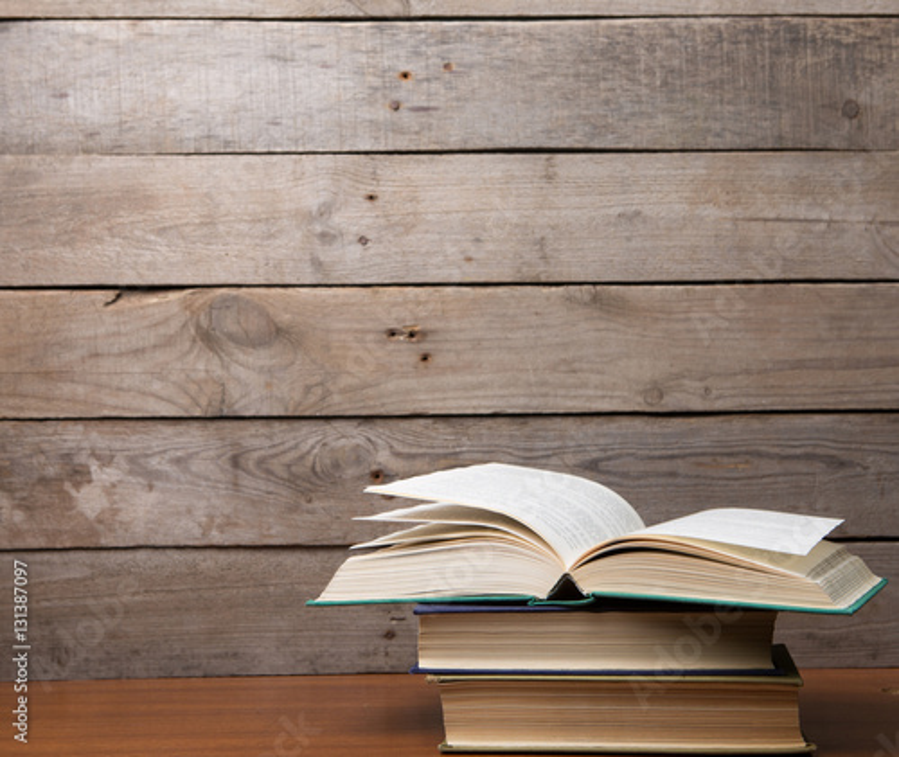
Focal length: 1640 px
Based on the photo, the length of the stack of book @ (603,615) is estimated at 11 inches.
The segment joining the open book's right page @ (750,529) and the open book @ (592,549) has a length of 4 inches.
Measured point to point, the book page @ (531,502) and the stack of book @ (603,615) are 3 inches apart.
